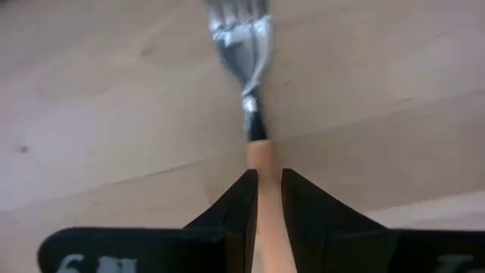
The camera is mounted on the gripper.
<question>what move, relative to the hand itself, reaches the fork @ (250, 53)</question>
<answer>0.8 cm left, 5.4 cm up and 0.7 cm forward</answer>
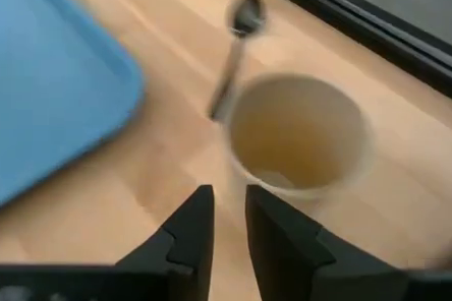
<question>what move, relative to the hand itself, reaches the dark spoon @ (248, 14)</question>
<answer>5.2 cm right, 6.5 cm up and 32.0 cm forward</answer>
